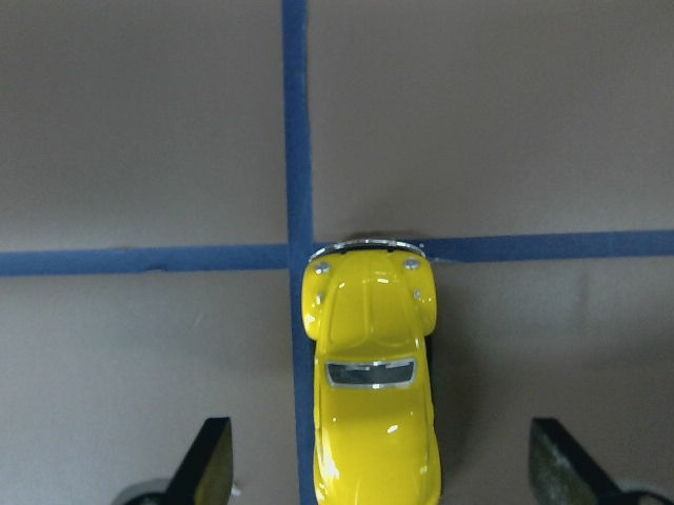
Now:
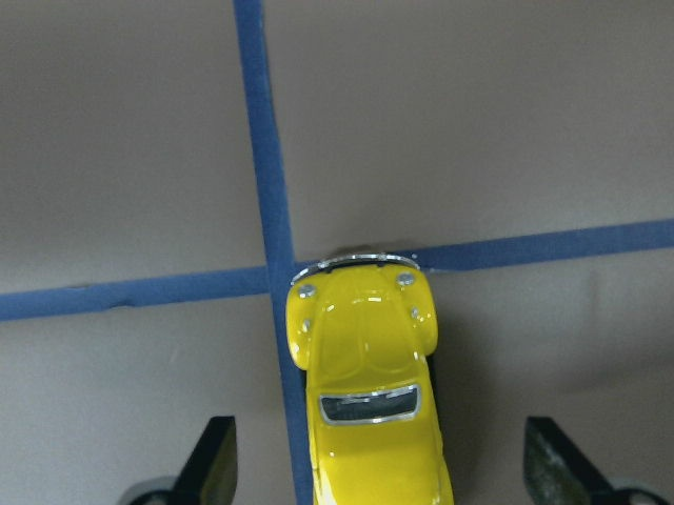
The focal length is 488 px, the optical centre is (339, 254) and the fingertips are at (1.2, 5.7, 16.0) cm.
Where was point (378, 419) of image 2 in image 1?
[376, 385]
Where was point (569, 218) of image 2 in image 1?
[565, 222]
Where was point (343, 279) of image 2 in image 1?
[356, 260]
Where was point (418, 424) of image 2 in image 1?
[412, 393]
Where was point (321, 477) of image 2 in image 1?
[323, 437]
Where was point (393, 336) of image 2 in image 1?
[396, 314]
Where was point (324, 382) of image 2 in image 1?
[331, 350]
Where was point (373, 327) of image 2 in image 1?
[378, 305]
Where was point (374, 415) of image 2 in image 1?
[373, 381]
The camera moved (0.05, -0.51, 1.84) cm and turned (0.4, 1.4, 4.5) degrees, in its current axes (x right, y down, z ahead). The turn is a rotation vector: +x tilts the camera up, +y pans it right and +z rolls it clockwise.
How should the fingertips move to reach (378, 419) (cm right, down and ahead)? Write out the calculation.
Same point in image 1: (376, 385)
Lens distortion: small
Without the rotation = (376, 385) rotated by (-0.4, -1.4, -4.5) degrees = (374, 386)
Parallax in y = 386 − 419 = -33 px
Pixels from centre = 386 − 254 = 132 px
Depth = (focal length × move down − pixels from centre × move ahead) ÷ parallax = (488 × (-0.51) − 132 × 1.84) ÷ (-33) = (-248.88 − 242.88) ÷ (-33) = -491.76 ÷ (-33) = 14.9 cm
Right of the camera = (x − centre x) × depth ÷ focal length = (378 − 339) × 14.9 ÷ 488 = 1.2 cm
Down from the camera = (y − centre y) × depth ÷ focal length = (419 − 254) × 14.9 ÷ 488 = 5.0 cm
From the fingertips = (right, down, depth) − fingertips = (1.2, 5.0, 14.9) − (1.2, 5.7, 16.0) = (0.0, -0.7, -1.1) cm
Between the fingers? yes
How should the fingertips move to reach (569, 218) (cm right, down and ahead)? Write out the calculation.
Same point in image 1: (565, 222)
Lens distortion: small
Without the rotation = (565, 222) rotated by (-0.4, -1.4, -4.5) degrees = (548, 209)
Parallax in x = 548 − 569 = -21 px
Pixels from centre = 548 − 339 = 209 px
Depth = (focal length × move right − pixels from centre × move ahead) ÷ parallax = (488 × 0.05 − 209 × 1.84) ÷ (-21) = (24.4 − 384.56) ÷ (-21) = -360.16 ÷ (-21) = 17.2 cm
Right of the camera = (x − centre x) × depth ÷ focal length = (569 − 339) × 17.2 ÷ 488 = 8.1 cm
Down from the camera = (y − centre y) × depth ÷ focal length = (218 − 254) × 17.2 ÷ 488 = -1.3 cm
From the fingertips = (right, down, depth) − fingertips = (8.1, -1.3, 17.2) − (1.2, 5.7, 16.0) = (6.9, -7.0, 1.2) cm
Between the fingers? no
